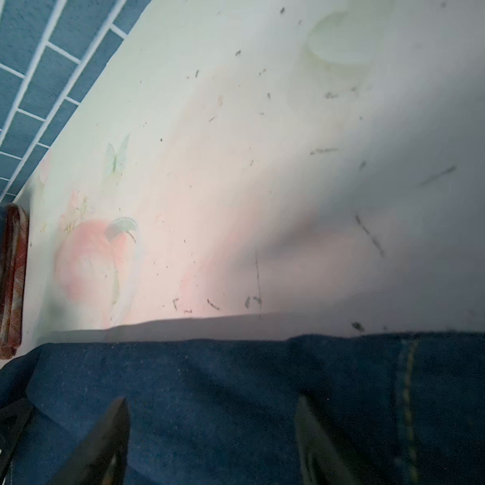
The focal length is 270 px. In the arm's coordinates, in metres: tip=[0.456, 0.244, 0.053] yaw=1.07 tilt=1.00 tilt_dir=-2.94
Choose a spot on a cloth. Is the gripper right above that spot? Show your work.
Cloth: pixel (234, 378)
Going straight down, the gripper lands at: (252, 395)
Error right in the picture ≈ -0.009 m
Error up in the picture ≈ 0.004 m
Picture right, in the arm's axes = (cos(yaw), sin(yaw)) = (cos(1.07), sin(1.07)) = (0.480, 0.877)
Picture up, in the arm's axes = (-sin(yaw), cos(yaw)) = (-0.877, 0.480)
Move = error right · picture right + error up · picture up = -0.009 · (0.480, 0.877) + 0.004 · (-0.877, 0.480) = (-0.008, -0.006) m
Goal = tip + move = (0.456, 0.244) + (-0.008, -0.006) = (0.448, 0.238) m
Length of the move = √((-0.008)² + (-0.006)²) = 0.010 m
Lined up (within 0.02 m)? 0.010 < 0.02, so yes
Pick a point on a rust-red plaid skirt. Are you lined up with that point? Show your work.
Rust-red plaid skirt: pixel (9, 286)
Going straight down, the gripper lands at: (252, 395)
Error right in the picture ≈ -0.414 m
Error up in the picture ≈ 0.078 m
Picture right, in the arm's axes = (cos(yaw), sin(yaw)) = (cos(1.07), sin(1.07)) = (0.480, 0.877)
Picture up, in the arm's axes = (-sin(yaw), cos(yaw)) = (-0.877, 0.480)
Move = error right · picture right + error up · picture up = -0.414 · (0.480, 0.877) + 0.078 · (-0.877, 0.480) = (-0.267, -0.326) m
Goal = tip + move = (0.456, 0.244) + (-0.267, -0.326) = (0.189, -0.082) m
Length of the move = √((-0.267)² + (-0.326)²) = 0.421 m
Lined up (within 0.02 m)? 0.421 ≥ 0.02, so no
